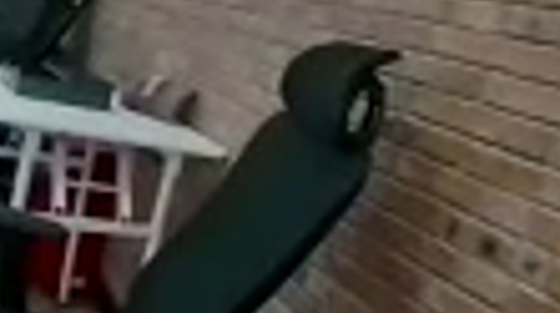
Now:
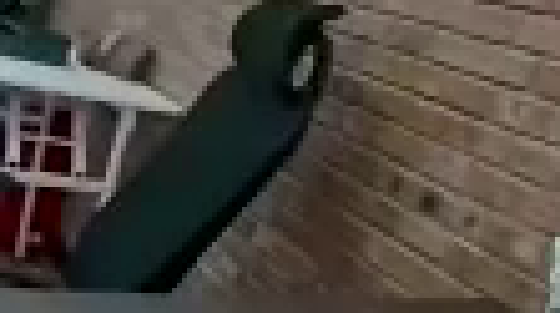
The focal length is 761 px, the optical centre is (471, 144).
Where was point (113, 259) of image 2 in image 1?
[167, 312]
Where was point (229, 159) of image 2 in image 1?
[285, 208]
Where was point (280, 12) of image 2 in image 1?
[333, 58]
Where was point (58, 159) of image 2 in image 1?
[101, 204]
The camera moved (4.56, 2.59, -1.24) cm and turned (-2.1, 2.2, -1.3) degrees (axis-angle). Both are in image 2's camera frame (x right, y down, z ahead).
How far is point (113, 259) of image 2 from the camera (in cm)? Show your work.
Match in image 1: (167, 312)
Lens distortion: too large to triangulate
Estimated depth ≈ 114.8 cm
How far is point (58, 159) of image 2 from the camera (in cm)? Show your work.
Match in image 1: (101, 204)
Lens distortion: too large to triangulate
Estimated depth ≈ 184.0 cm
